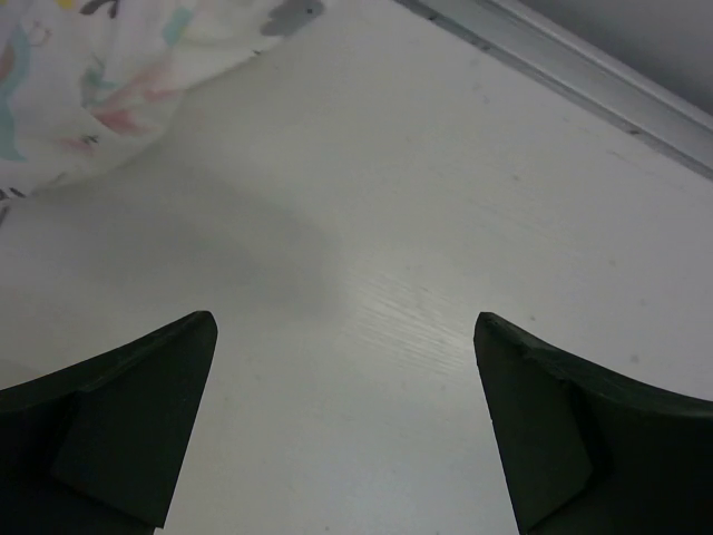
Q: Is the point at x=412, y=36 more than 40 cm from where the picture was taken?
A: no
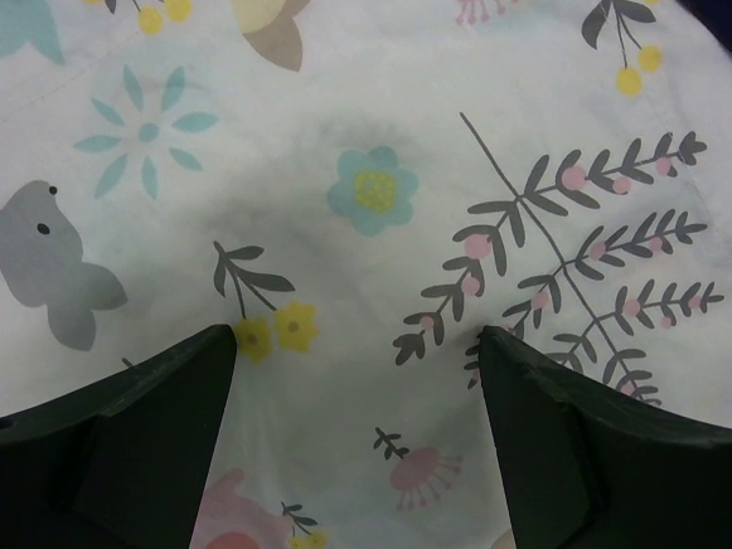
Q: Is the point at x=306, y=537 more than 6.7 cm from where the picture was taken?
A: yes
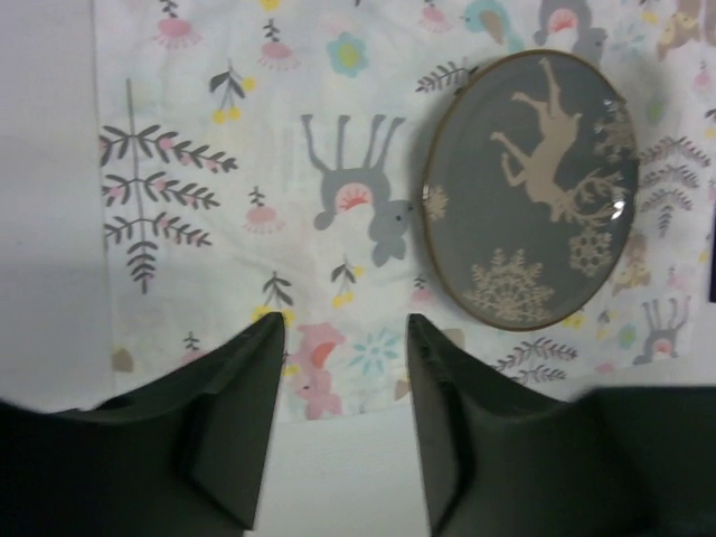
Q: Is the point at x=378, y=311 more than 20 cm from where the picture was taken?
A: yes
